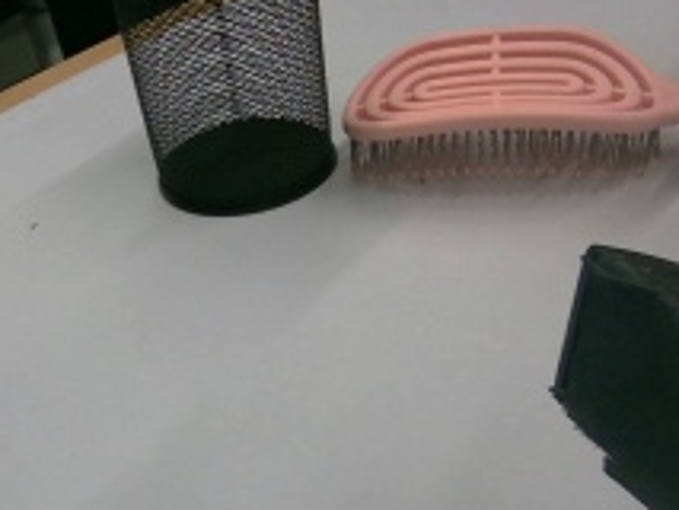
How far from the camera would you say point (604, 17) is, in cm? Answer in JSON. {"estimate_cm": 43.4}
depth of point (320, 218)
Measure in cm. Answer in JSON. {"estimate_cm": 28.6}
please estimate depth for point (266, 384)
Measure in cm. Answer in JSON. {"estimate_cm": 21.1}
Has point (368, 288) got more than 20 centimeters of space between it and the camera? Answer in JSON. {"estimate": true}
